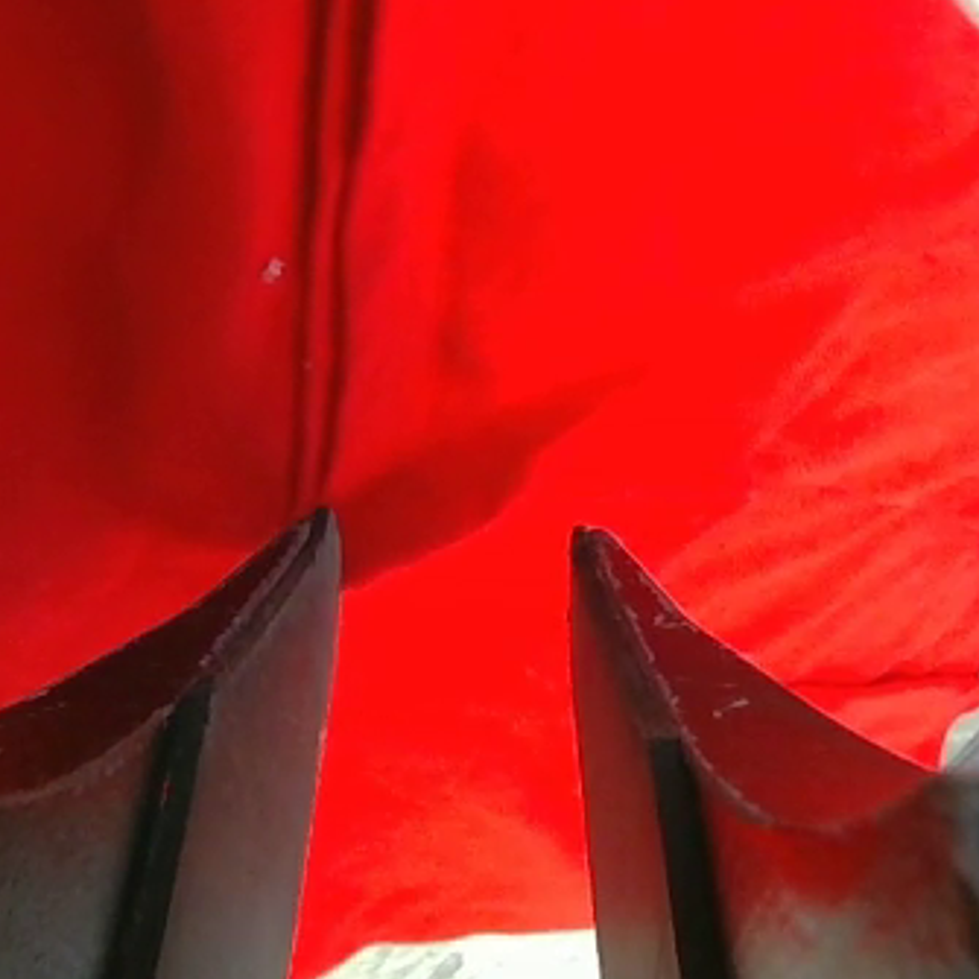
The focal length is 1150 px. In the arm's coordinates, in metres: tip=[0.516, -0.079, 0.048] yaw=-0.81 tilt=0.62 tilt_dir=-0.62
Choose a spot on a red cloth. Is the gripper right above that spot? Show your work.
Red cloth: at (141, 132)
Going straight down, the gripper lands at: (366, 441)
Error right in the image ≈ -0.020 m
Error up in the image ≈ 0.053 m
Image right, in the arm's axes = (cos(yaw), sin(yaw)) = (cos(-0.81), sin(-0.81)) = (0.689, -0.724)
Image up, in the arm's axes = (-sin(yaw), cos(yaw)) = (0.724, 0.689)
Move = error right · image right + error up · image up = -0.020 · (0.689, -0.724) + 0.053 · (0.724, 0.689) = (0.025, 0.051) m
Goal = tip + move = (0.516, -0.079) + (0.025, 0.051) = (0.541, -0.028) m
Distance to move = √(0.025² + 0.051²) = 0.057 m
Lined up (within 0.02 m)? 0.057 ≥ 0.02, so no
